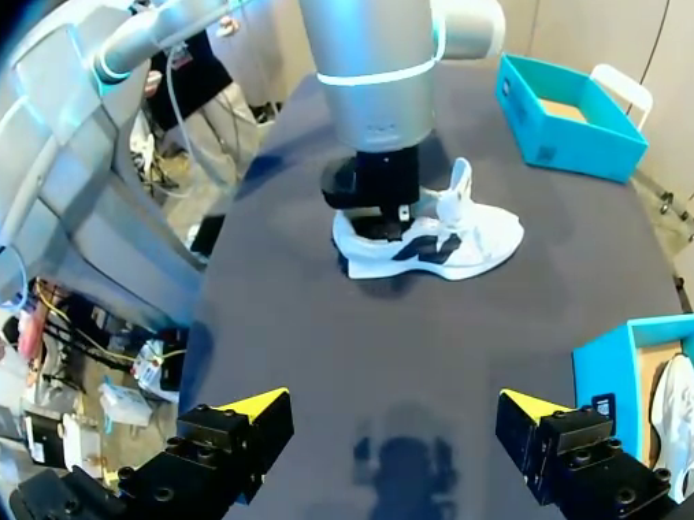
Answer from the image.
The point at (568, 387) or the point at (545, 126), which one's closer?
point at (568, 387)

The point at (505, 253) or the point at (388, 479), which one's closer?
point at (388, 479)

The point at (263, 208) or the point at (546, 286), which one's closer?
point at (546, 286)

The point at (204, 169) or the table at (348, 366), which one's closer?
table at (348, 366)

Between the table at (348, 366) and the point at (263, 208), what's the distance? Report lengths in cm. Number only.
36.4

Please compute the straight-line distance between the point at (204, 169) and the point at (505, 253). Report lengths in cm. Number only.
143.7

